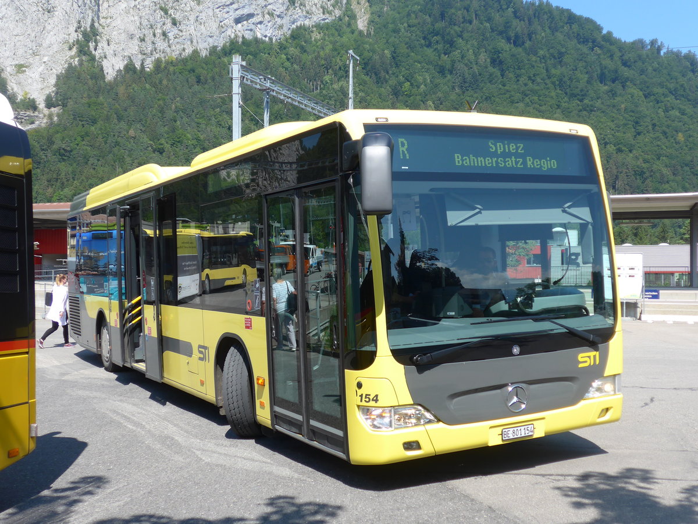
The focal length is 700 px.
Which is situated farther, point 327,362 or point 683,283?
point 683,283

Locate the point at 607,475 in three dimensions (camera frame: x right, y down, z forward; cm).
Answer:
(210, 173, 570)

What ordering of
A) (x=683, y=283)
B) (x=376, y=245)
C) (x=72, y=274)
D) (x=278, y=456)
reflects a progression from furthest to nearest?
(x=683, y=283)
(x=72, y=274)
(x=278, y=456)
(x=376, y=245)

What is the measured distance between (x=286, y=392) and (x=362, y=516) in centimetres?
160

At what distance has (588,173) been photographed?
612 centimetres

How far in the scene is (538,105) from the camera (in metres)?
67.1

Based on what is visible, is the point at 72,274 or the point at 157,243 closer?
the point at 157,243

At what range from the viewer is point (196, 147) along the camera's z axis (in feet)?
241

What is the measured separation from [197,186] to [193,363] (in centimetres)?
207

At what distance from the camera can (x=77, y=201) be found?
13516 millimetres

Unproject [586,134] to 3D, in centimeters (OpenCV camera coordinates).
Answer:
(211, -113, 626)

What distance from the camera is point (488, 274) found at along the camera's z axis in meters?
5.47

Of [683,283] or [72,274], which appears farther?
[683,283]

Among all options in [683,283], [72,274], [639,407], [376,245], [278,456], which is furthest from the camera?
[683,283]

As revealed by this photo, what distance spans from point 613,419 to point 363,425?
2.34 m

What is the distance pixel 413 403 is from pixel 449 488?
864 mm

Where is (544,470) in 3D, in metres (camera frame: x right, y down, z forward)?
(1.64, 1.75, 5.90)

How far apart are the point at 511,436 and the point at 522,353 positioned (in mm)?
662

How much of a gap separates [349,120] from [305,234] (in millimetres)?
1088

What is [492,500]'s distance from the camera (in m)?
5.14

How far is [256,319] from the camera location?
6.66 m

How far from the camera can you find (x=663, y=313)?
22.5 meters

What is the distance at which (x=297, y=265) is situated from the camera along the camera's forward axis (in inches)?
236
